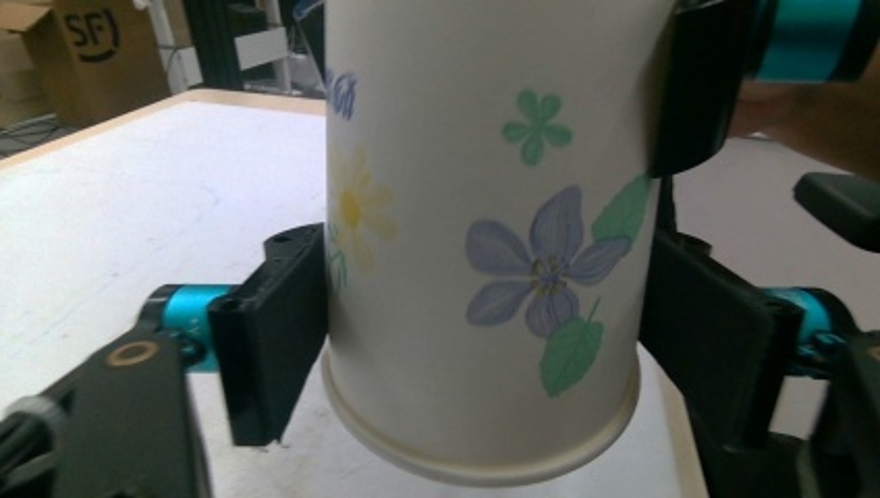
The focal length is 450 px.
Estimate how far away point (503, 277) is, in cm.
7.0
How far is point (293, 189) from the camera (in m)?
0.37
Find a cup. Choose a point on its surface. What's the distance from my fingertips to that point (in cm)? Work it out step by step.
Where the fingertips would meet: pixel (478, 278), depth: about 11.4 cm
Cup: pixel (492, 94), depth: about 6.1 cm
Forward = object depth - fingertip depth = 6.1 - 11.4 = -5.3 cm
Right of the fingertips: about -0.2 cm
Down from the fingertips: about -2.8 cm
Total distance = sqrt(forward^2 + right^2 + down^2) = sqrt((-5.3)^2 + (-0.2)^2 + (-2.8)^2) = 6.0 cm
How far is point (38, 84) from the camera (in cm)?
211.6
